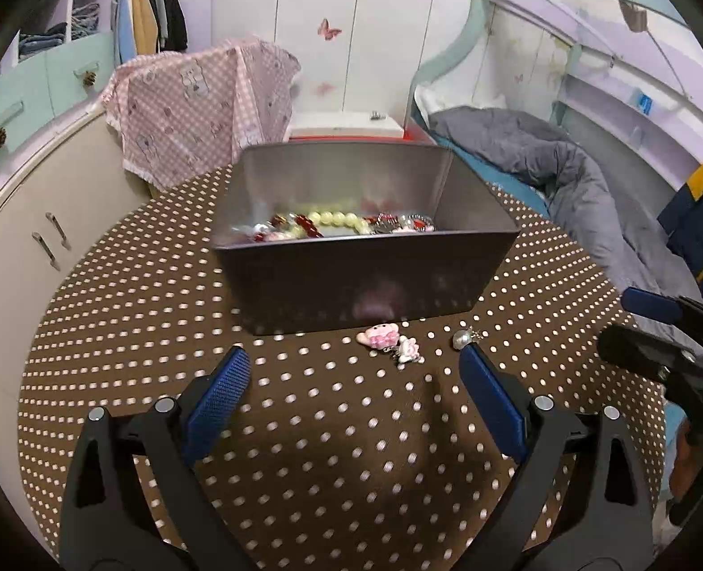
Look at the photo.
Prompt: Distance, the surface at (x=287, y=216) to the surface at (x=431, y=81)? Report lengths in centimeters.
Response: Estimated: 156.2 cm.

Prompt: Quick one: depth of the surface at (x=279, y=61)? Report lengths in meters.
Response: Its depth is about 0.858 m.

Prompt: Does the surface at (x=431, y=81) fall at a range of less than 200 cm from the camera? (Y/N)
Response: Y.

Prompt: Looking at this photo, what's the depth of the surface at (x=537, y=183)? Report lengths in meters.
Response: Approximately 0.886 m.

